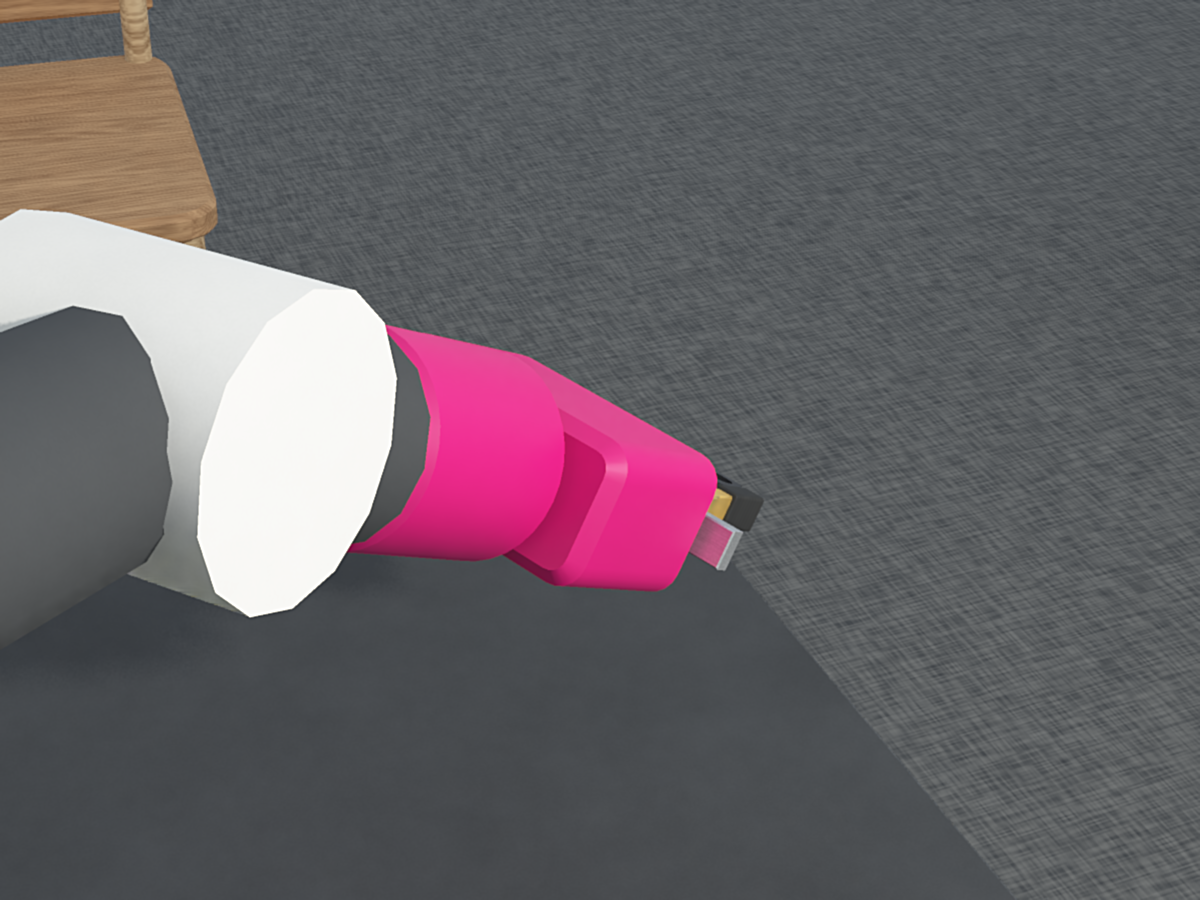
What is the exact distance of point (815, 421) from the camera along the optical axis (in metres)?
2.584

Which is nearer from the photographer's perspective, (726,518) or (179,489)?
(179,489)

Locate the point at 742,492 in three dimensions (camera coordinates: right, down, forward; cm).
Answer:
(4.8, 1.4, 73.9)

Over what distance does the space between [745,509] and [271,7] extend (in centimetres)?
317.7

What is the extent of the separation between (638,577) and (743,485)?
182.0 centimetres

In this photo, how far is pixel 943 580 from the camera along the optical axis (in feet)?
7.566

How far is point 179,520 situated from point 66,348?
44 millimetres

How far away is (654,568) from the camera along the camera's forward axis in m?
0.653

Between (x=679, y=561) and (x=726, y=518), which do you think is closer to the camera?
(x=679, y=561)

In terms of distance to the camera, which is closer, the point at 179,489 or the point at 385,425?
the point at 179,489

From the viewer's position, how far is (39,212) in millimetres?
526

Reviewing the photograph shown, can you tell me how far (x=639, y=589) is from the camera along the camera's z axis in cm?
65.9

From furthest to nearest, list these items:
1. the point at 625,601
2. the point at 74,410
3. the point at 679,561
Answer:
the point at 625,601, the point at 679,561, the point at 74,410

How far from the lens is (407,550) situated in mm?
592

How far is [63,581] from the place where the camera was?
1.455 ft

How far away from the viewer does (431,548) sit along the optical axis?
597 mm

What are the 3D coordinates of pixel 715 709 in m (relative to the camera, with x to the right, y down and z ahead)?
(0.044, 0.099, 0.835)

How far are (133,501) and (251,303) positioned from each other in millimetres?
54

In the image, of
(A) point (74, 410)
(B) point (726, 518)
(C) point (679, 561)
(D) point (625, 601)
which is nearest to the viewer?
(A) point (74, 410)

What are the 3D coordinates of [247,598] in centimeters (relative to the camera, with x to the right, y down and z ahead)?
(-8.0, 3.4, 49.9)

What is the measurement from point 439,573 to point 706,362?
1.811m

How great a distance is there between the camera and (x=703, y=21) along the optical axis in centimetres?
371.8

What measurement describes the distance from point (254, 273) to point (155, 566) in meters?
0.070
